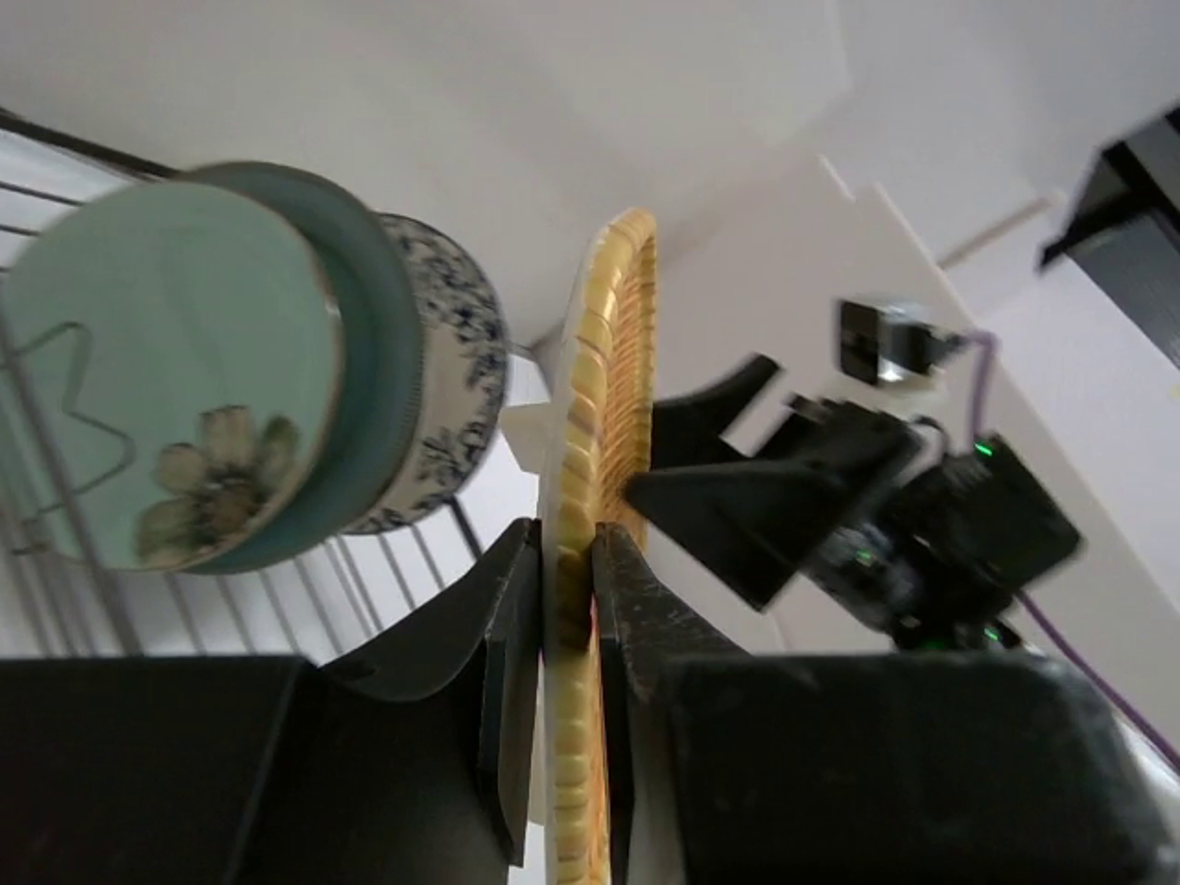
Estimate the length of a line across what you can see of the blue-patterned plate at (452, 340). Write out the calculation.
Physical size ≈ 18.0 cm
Edge pixels: (420, 519), (450, 240)
Size in pixels = √((450 - 420)² + (519 - 240)²) = 281 px
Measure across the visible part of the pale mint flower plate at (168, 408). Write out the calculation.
Physical size ≈ 15.5 cm
Edge pixels: (46, 422), (336, 307)
Size in pixels = √((336 - 46)² + (422 - 307)²) = 312 px
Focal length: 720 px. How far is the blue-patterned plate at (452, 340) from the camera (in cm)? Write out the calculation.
Depth = focal length × physical size / size in pixels = 720 × 18.0 / 281 = 46.1 cm
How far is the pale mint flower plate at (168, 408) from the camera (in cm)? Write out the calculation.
Depth = focal length × physical size / size in pixels = 720 × 15.5 / 312 = 35.8 cm
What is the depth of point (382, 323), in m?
0.38
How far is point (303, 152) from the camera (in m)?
0.62
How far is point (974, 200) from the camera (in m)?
1.27
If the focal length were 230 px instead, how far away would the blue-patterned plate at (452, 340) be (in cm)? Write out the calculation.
Depth = focal length × physical size / size in pixels = 230 × 18.0 / 281 = 14.7 cm
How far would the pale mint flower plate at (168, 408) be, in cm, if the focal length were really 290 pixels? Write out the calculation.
Depth = focal length × physical size / size in pixels = 290 × 15.5 / 312 = 14.4 cm
